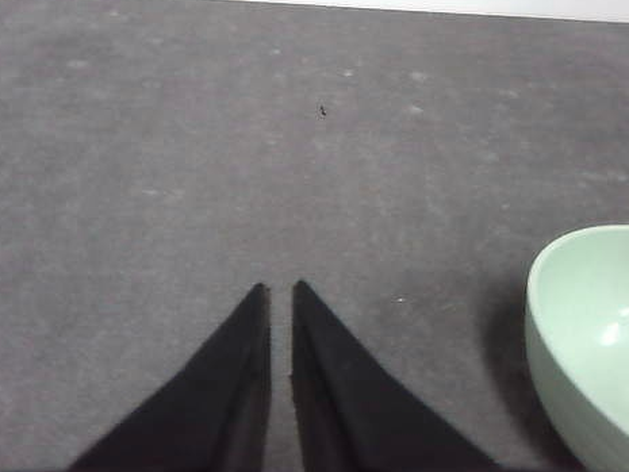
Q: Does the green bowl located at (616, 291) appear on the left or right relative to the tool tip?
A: Right!
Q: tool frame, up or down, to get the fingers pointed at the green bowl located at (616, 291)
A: It's down.
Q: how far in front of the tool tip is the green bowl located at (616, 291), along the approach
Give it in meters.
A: Something like 0.132 meters.
